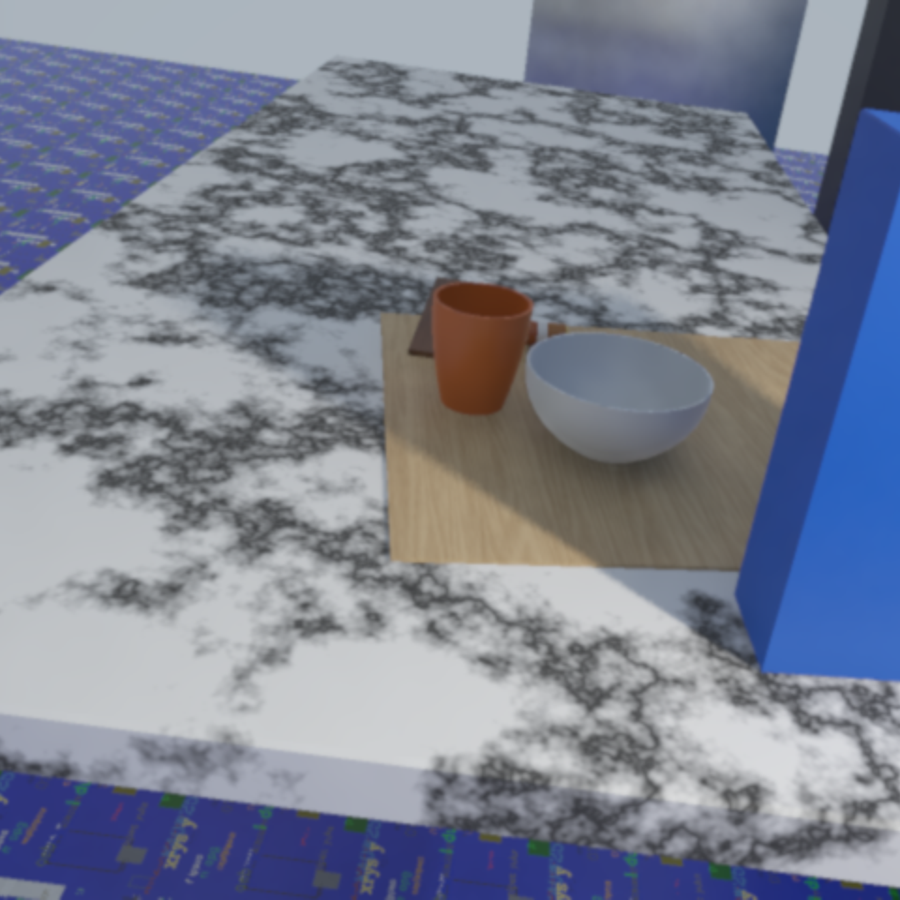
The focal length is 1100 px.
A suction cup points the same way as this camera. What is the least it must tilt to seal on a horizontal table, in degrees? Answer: 62°.
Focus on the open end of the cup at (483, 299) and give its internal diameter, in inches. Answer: 1.8in.
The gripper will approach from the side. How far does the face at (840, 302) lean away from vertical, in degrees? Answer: 0°.
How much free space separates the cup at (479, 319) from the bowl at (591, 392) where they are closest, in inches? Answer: 0.2in.
